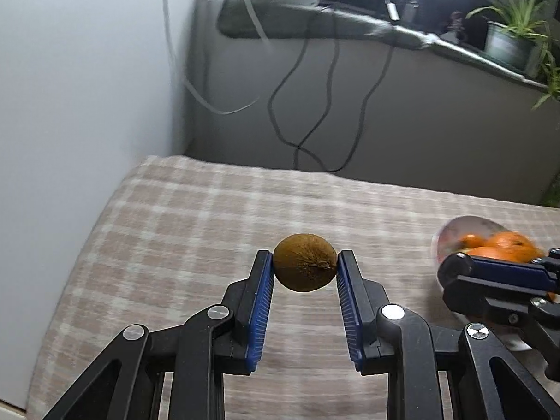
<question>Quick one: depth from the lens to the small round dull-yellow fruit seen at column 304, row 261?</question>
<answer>around 10.9 cm</answer>
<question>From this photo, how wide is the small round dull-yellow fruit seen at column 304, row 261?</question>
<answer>around 2.5 cm</answer>
